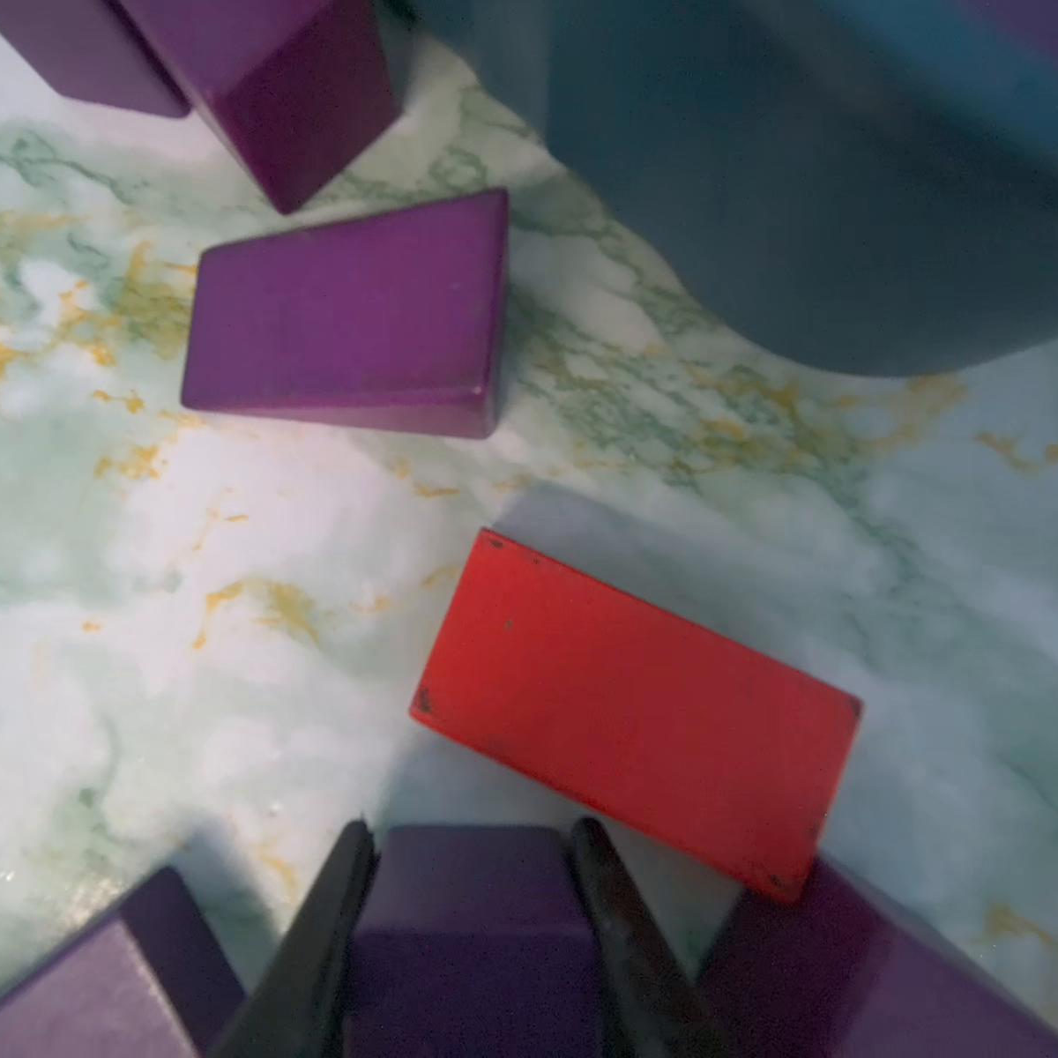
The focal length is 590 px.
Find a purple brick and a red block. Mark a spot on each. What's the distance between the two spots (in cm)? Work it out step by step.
Purple brick: at (344, 317), depth ≈ 9.9 cm
Red block: at (674, 729), depth ≈ 8.8 cm
Difference in the image plane ≈ 7.9 cm
Depth difference = 9.9 - 8.8 = 1.1 cm
Straight-line distance = sqrt(difference in the image plane^2 + depth difference^2) = sqrt(7.9^2 + 1.1^2) = 8.0 cm
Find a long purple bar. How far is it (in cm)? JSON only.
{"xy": [138, 989], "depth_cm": 9.0}
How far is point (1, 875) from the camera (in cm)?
10.8
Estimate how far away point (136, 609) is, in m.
0.111
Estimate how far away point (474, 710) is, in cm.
9.1
